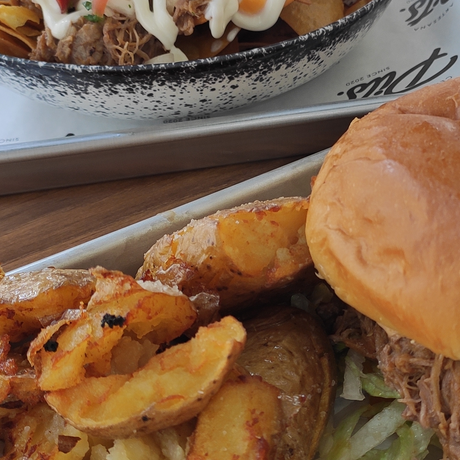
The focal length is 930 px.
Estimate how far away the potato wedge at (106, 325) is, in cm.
25.3
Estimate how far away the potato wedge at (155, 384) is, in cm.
23.3
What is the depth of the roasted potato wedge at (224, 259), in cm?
29.2
